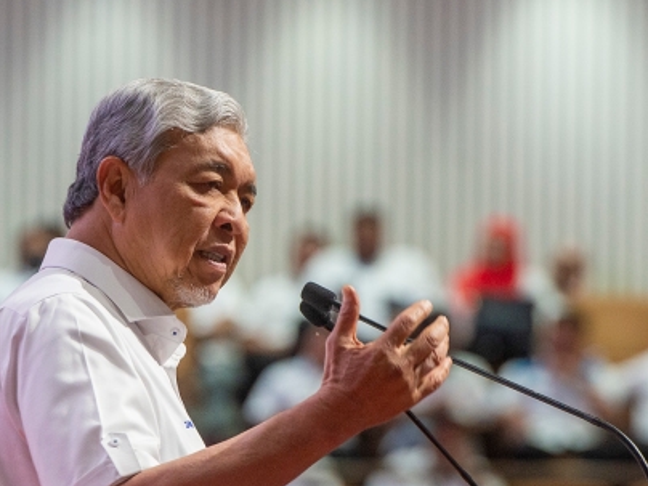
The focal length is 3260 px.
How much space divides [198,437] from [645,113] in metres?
14.6

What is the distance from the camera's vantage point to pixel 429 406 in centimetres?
1193

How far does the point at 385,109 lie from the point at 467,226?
788mm

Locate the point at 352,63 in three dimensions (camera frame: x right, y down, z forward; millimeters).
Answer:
(153, -984, 17896)

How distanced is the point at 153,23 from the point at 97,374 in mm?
15002

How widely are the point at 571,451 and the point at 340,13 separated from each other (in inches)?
265

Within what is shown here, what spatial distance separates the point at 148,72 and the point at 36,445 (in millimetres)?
15349

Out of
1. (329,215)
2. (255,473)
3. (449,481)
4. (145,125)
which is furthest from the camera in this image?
(329,215)

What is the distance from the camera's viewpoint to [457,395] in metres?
12.2

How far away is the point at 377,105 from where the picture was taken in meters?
17.8

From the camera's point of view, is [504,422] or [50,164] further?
[50,164]

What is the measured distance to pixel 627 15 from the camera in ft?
58.6

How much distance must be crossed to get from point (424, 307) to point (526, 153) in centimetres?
1502

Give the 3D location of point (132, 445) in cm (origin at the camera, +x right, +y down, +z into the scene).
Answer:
(-17, 18, 290)

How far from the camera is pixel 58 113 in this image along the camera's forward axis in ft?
58.3

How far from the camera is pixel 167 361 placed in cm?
336

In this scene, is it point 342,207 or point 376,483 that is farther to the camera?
point 342,207

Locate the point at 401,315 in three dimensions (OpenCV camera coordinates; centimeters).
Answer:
(7, 6, 284)

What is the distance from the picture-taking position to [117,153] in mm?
3326

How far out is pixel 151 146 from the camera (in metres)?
3.27

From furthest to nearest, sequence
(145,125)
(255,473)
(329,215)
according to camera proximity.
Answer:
(329,215) > (145,125) > (255,473)

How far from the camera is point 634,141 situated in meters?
17.7

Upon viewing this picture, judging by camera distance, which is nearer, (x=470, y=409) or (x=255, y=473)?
(x=255, y=473)
